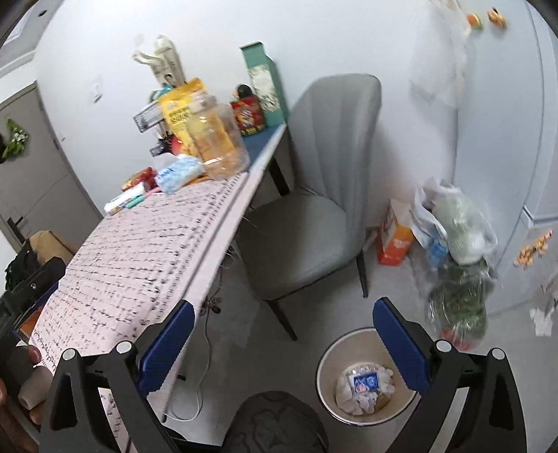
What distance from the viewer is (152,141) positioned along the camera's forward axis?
3.464 feet

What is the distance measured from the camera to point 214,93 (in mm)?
842

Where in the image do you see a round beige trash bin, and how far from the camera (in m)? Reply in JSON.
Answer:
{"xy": [363, 379], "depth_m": 0.524}

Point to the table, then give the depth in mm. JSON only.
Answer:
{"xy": [135, 248], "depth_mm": 431}

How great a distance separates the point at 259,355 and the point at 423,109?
127.1 centimetres

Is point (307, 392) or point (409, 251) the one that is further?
point (409, 251)

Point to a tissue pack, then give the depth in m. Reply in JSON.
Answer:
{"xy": [175, 176], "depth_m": 0.577}

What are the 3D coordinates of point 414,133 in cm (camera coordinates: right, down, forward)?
(56.5, -39.6, 77.2)

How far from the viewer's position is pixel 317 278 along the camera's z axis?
65.7 cm

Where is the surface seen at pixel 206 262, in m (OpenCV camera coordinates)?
(-0.111, 0.054, 0.331)

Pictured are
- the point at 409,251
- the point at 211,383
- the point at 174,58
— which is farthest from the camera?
the point at 409,251

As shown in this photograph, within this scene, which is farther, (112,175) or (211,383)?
(112,175)

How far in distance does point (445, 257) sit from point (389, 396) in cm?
52.0

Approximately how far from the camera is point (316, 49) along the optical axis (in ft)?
2.12

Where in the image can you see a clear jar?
(219, 137)

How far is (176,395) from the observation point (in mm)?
794

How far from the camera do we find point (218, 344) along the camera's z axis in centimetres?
99.1

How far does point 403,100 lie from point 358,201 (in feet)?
1.77

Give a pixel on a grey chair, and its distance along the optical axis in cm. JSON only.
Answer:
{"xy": [312, 211], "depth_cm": 83.3}

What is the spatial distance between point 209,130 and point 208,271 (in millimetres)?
332

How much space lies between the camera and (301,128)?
0.79m

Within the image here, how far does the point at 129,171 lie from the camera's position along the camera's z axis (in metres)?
1.23
